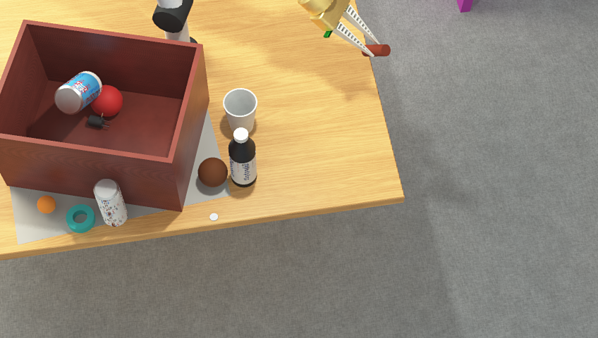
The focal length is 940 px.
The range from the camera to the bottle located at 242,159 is 1.99 m.
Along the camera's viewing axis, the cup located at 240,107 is 2.17 m out.
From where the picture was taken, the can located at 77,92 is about 2.01 m away.
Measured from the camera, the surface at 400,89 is 3.00 m away.
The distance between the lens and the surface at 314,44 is 2.30 m.
